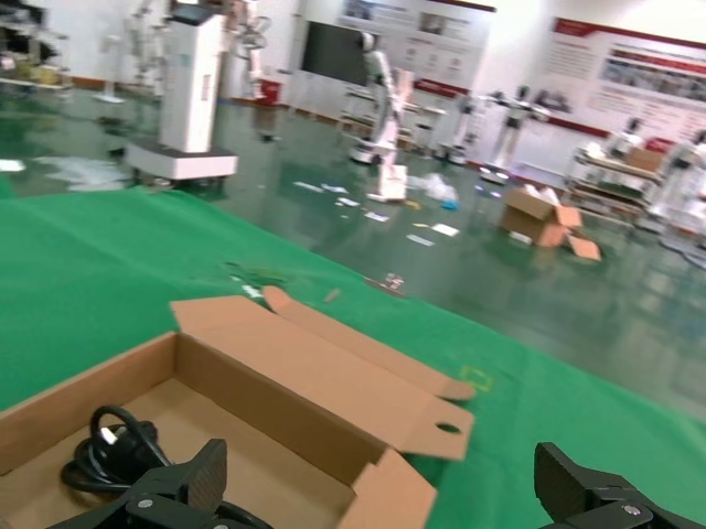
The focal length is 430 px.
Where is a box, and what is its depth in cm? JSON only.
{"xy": [314, 421], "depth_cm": 36.6}
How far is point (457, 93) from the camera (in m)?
5.481
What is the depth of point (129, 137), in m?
3.699
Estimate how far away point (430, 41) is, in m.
5.442
